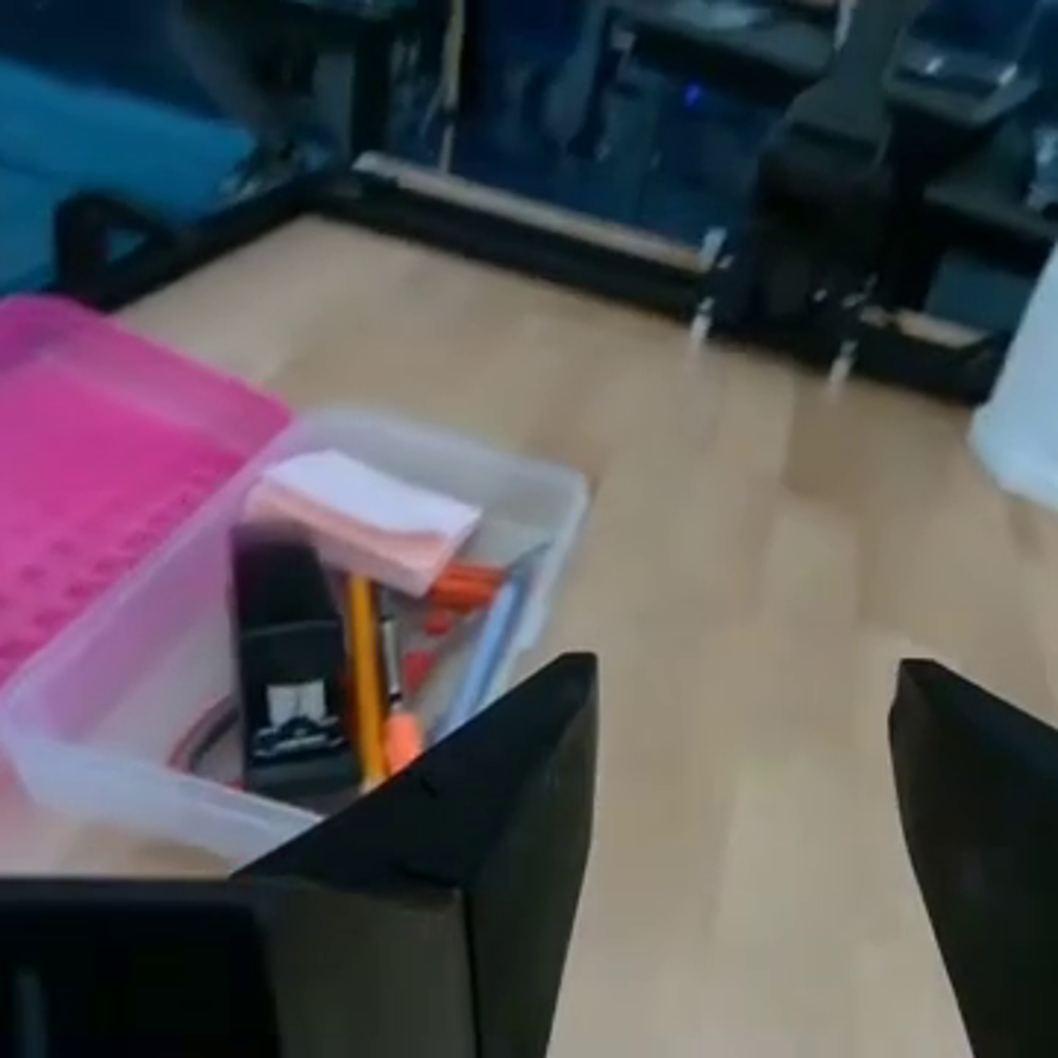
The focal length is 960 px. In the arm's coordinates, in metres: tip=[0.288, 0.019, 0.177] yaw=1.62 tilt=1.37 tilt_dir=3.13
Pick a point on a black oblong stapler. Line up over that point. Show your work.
Black oblong stapler: at (295, 674)
Spot straight below the gripper: below the picture
Offset right in the picture ≈ -0.090 m
Offset up in the picture ≈ 0.144 m
Picture right, in the arm's axes = (cos(yaw), sin(yaw)) = (cos(1.62), sin(1.62)) = (-0.049, 0.999)
Picture up, in the arm's axes = (-sin(yaw), cos(yaw)) = (-0.999, -0.049)
Move = offset right × picture right + offset up × picture up = -0.090 × (-0.049, 0.999) + 0.144 × (-0.999, -0.049) = (-0.139, -0.097) m
Goal = tip + move = (0.288, 0.019) + (-0.139, -0.097) = (0.149, -0.078) m
Distance to move = √((-0.139)² + (-0.097)²) = 0.169 m
Lined up before moving (within 0.02 m)? 0.169 ≥ 0.02, so no
